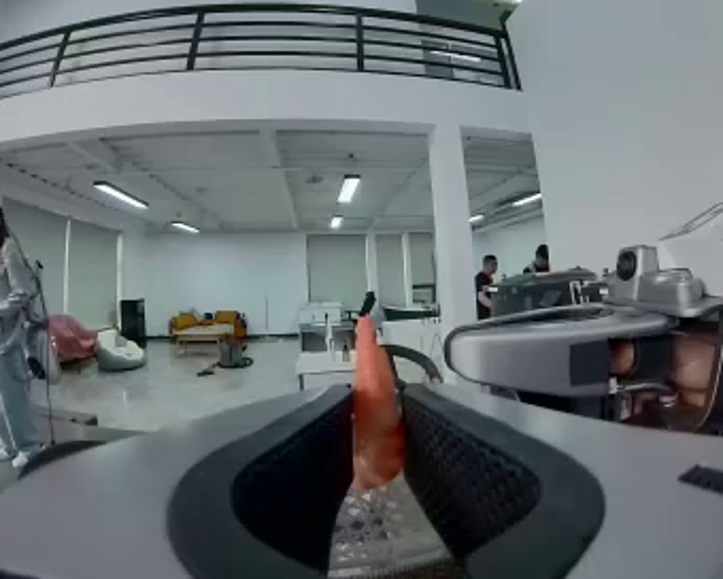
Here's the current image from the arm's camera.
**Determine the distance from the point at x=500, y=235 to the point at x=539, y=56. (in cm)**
approx 404.2 centimetres

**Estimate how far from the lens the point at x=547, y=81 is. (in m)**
2.078 metres, roughly.

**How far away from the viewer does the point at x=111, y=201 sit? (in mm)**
I'd estimate 4570 millimetres.

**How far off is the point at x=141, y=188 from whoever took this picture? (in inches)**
I'd say 154.0 inches.

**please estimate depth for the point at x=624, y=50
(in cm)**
It's roughly 136.2 centimetres from the lens.

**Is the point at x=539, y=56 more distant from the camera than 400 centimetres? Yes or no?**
No

